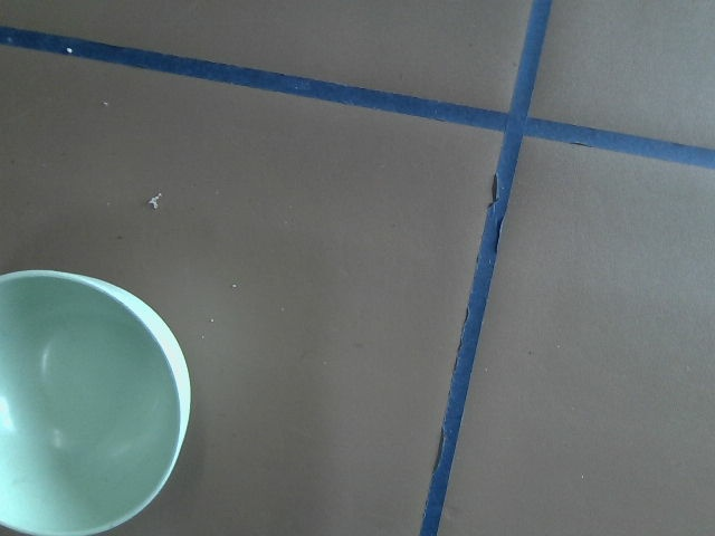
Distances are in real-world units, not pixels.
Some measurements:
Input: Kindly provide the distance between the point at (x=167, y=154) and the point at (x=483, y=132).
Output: roughly 17.3 cm
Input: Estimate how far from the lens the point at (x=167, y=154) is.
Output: roughly 28.6 cm
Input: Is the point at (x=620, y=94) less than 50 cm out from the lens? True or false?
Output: true
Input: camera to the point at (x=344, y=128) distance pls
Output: roughly 28.0 cm
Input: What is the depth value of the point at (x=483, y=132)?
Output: roughly 27.8 cm
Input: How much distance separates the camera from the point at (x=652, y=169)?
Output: roughly 27.6 cm
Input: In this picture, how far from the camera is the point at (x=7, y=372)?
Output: roughly 27.6 cm
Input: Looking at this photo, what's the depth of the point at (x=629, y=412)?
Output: roughly 29.1 cm
